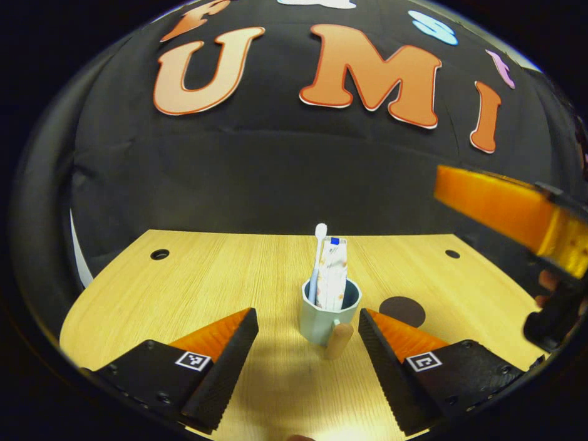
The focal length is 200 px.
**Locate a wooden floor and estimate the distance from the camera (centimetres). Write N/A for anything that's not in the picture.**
N/A

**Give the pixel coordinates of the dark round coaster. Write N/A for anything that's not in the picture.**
(401, 311)

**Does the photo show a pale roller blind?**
No.

